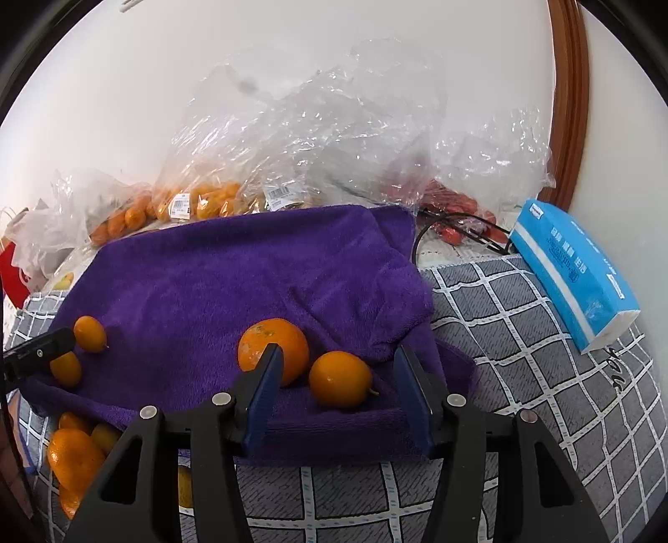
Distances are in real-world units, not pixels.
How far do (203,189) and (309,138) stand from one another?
0.544ft

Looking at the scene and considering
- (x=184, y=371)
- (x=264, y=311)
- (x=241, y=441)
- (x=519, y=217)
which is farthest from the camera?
(x=519, y=217)

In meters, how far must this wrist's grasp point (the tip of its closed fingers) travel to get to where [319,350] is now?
0.033

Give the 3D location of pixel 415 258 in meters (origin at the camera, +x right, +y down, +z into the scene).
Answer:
(0.073, -0.025, 0.239)

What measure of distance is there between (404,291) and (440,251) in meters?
0.128

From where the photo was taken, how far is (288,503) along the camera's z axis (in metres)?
0.093

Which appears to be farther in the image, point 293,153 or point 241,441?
point 293,153

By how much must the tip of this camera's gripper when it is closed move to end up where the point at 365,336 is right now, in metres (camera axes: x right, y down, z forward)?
(0.017, -0.003, 0.036)

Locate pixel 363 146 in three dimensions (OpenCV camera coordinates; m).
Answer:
(0.025, -0.138, 0.231)

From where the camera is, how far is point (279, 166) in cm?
27.1

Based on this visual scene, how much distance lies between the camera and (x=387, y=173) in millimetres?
251

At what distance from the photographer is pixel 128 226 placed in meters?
0.313

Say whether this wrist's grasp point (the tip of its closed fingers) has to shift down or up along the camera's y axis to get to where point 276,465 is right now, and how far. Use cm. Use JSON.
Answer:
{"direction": "down", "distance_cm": 5.8}

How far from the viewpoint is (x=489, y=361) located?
14.3 cm

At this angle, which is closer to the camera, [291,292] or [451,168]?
[291,292]

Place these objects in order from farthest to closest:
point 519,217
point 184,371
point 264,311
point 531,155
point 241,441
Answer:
point 531,155, point 519,217, point 264,311, point 184,371, point 241,441

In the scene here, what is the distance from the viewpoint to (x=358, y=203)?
0.939ft

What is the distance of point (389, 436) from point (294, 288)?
0.135 m

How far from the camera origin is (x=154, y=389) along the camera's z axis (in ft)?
0.432

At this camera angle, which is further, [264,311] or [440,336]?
[264,311]

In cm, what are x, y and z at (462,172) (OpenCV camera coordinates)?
(16.9, -15.3, 29.7)

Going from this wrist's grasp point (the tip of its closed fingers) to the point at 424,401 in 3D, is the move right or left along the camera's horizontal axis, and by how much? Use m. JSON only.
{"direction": "right", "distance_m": 0.026}

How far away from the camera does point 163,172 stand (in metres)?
0.311

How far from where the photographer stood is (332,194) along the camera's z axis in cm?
28.4

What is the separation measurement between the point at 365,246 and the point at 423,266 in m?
0.064

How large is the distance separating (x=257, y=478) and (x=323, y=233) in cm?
21.2

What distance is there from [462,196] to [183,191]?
1.255 feet
